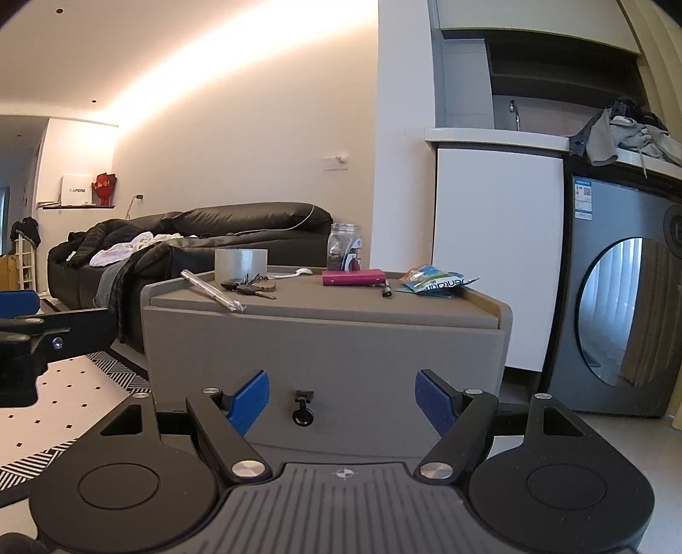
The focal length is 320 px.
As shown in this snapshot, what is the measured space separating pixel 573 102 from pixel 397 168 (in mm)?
1176

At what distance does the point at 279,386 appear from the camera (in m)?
0.331

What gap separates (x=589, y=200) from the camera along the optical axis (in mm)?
755

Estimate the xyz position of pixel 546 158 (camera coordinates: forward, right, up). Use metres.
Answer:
(0.835, 0.696, 0.490)

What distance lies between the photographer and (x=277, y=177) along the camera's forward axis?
2.056 m

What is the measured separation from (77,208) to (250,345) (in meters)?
4.361

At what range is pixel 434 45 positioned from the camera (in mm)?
1070

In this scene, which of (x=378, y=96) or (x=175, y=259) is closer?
(x=175, y=259)

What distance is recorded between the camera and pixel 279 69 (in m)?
1.903

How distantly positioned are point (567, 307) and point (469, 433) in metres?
1.048

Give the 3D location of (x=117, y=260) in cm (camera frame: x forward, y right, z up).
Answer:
(139.0, -120.3, 22.3)

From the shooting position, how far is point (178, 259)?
908mm

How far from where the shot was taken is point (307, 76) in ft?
5.980

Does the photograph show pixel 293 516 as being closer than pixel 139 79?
Yes

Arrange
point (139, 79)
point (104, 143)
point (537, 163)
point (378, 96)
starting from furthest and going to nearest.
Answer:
point (104, 143)
point (139, 79)
point (378, 96)
point (537, 163)

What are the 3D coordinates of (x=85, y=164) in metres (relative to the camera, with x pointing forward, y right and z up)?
(2.973, -3.511, 1.884)

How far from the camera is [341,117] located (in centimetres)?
177.9

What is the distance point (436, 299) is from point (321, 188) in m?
1.673

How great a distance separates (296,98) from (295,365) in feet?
7.174

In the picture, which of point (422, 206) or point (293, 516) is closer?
point (293, 516)

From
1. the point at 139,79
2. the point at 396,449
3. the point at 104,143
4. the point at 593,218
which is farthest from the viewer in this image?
the point at 104,143

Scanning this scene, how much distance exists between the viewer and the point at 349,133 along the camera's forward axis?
177.4cm

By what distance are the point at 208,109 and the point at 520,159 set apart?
2591mm
